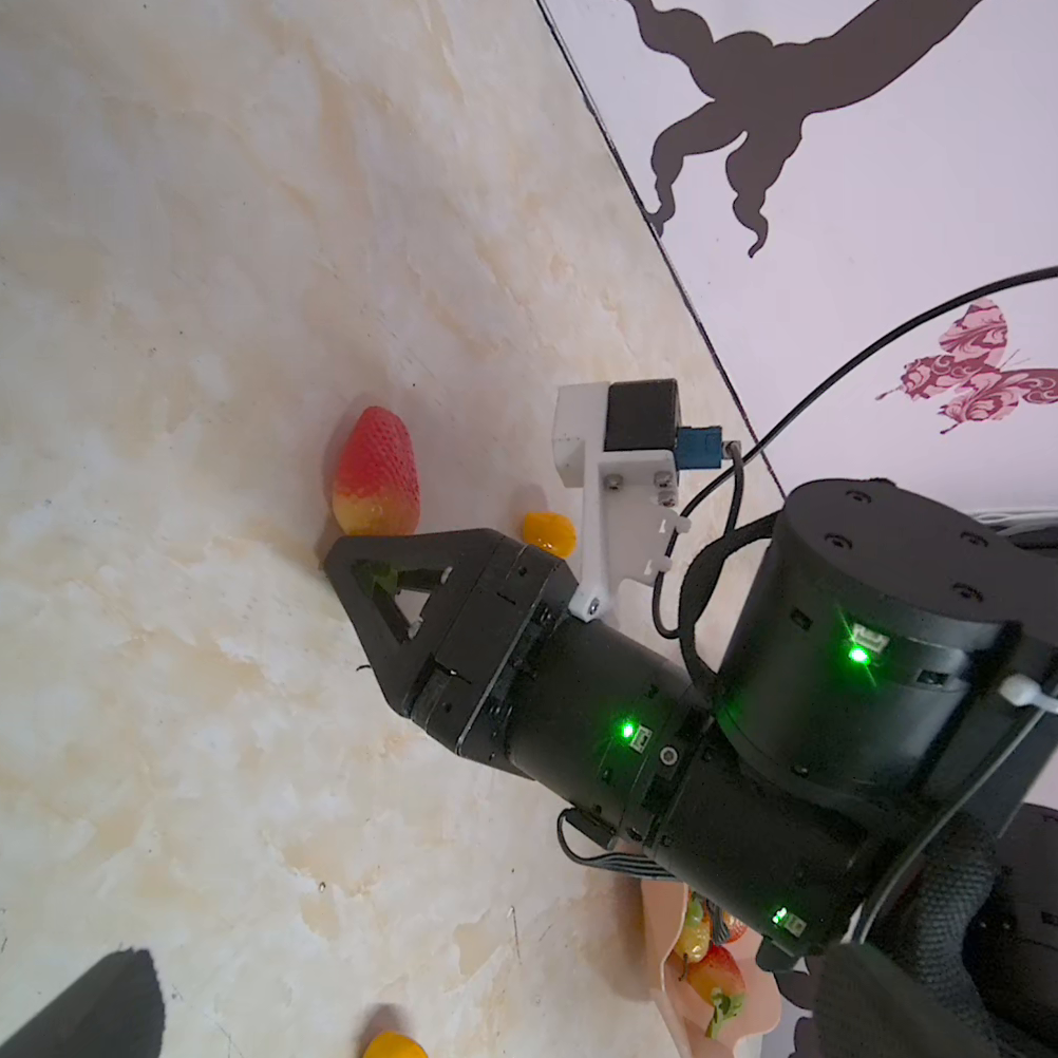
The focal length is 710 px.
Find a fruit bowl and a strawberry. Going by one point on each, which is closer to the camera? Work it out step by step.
Fruit bowl: pixel (707, 1056), depth ≈ 50.1 cm
Strawberry: pixel (377, 497), depth ≈ 27.7 cm
Compare the depths: 27.7 < 50.1
Closer to the camera: strawberry
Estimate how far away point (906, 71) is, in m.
0.46
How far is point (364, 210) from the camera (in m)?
0.31
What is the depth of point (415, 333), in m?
0.34
